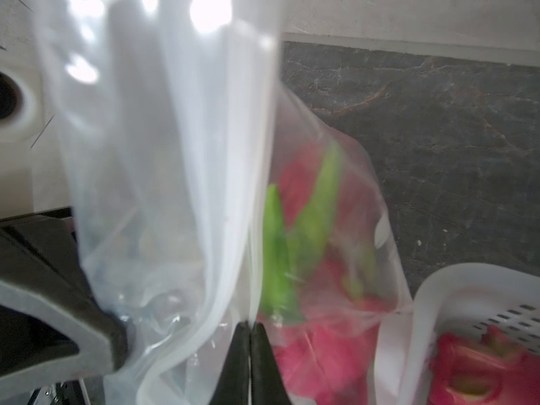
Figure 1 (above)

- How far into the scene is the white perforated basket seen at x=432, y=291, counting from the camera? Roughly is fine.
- 155 mm
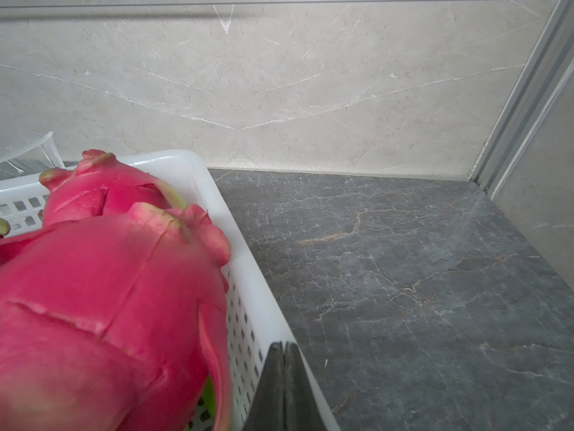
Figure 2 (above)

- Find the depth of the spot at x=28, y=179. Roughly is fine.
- 191 mm
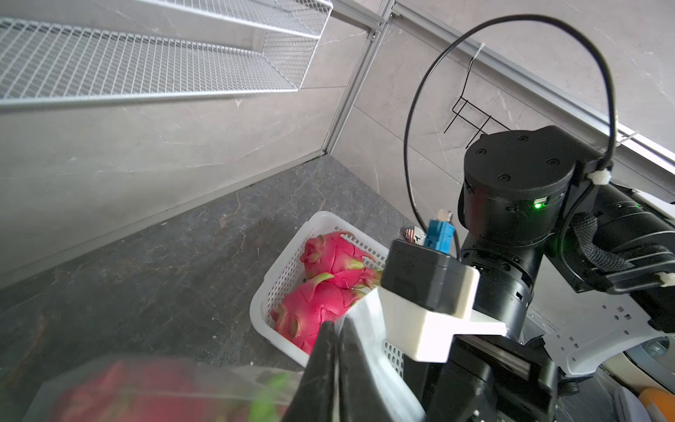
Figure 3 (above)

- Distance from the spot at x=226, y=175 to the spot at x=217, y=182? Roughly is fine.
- 26 mm
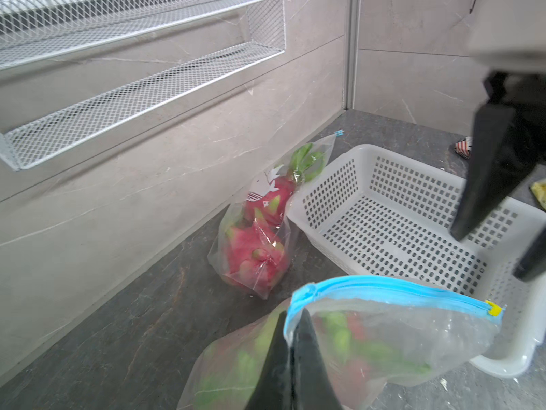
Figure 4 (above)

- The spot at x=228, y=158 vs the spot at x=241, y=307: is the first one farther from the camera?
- yes
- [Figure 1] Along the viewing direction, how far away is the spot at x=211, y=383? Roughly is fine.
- 132 mm
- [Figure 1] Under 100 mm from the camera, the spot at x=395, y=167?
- no
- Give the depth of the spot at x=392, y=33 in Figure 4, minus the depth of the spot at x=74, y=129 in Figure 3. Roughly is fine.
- 365 mm
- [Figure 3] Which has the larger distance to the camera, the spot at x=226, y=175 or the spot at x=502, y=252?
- the spot at x=226, y=175
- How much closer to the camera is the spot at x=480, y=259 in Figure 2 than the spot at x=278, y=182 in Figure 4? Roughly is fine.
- 112 mm
